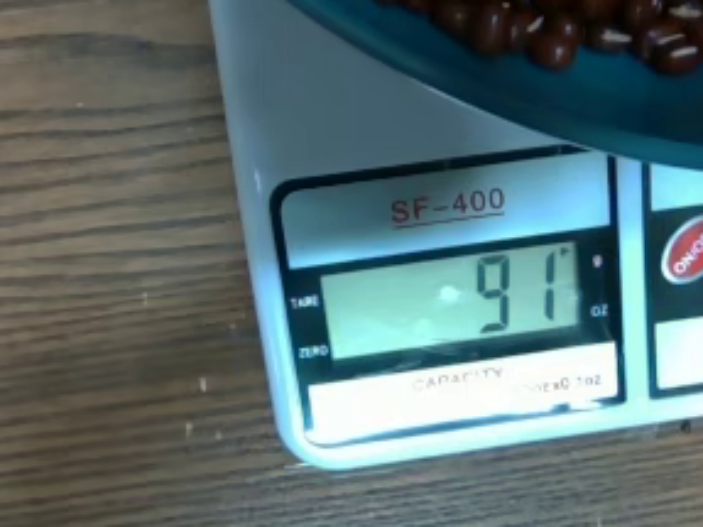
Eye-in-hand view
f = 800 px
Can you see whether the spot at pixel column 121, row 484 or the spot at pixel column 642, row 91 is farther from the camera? the spot at pixel column 121, row 484
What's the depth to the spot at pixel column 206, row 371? around 179 millimetres
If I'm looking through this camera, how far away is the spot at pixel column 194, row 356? around 178 millimetres
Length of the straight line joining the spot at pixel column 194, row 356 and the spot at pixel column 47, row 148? around 54 millimetres
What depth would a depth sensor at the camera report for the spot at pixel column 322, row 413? around 165 millimetres
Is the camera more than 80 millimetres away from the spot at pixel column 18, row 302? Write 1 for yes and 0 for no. 1
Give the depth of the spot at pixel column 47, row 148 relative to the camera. around 174 millimetres
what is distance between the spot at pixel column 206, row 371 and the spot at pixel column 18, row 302 around 43 millimetres
